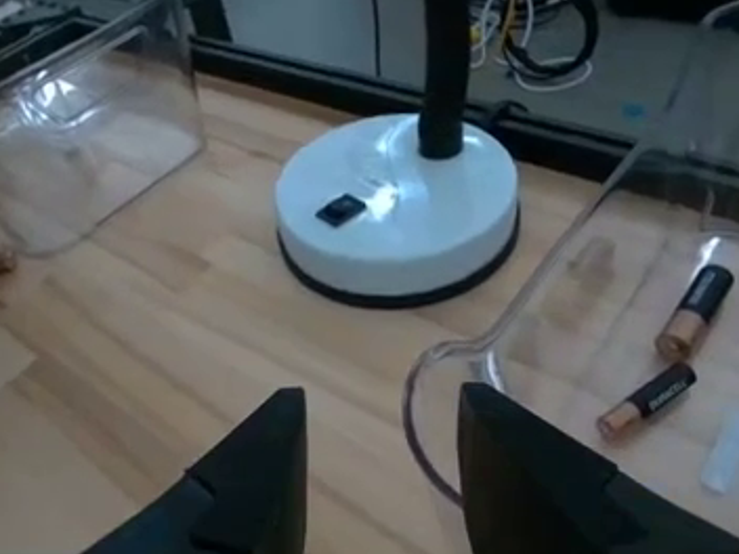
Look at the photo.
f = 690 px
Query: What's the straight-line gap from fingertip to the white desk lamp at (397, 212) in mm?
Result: 228
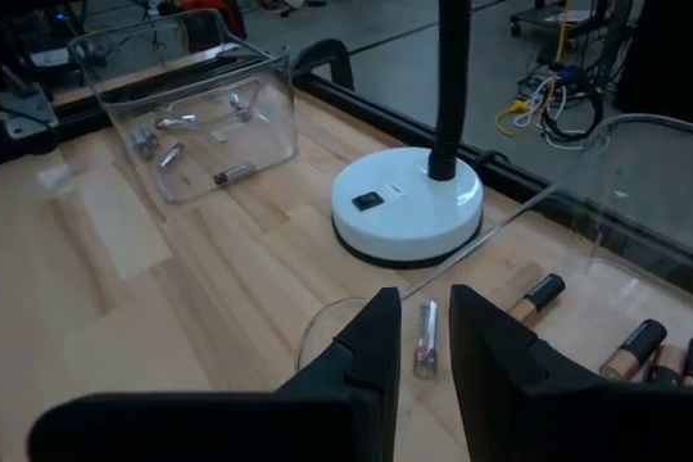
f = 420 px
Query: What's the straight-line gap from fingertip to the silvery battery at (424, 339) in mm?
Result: 154
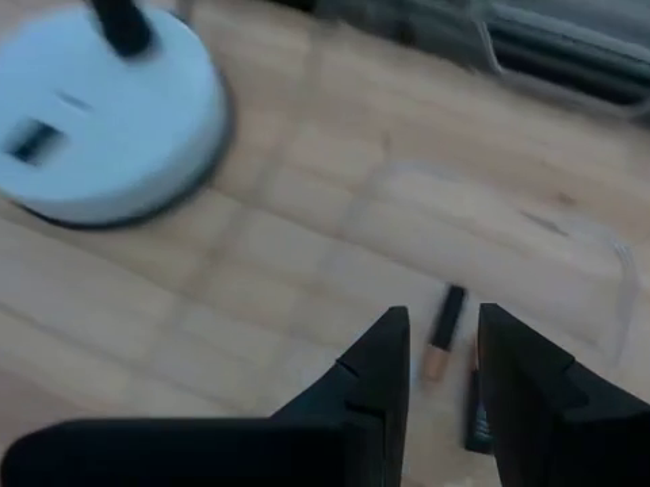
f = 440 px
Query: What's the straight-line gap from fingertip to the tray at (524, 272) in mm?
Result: 121
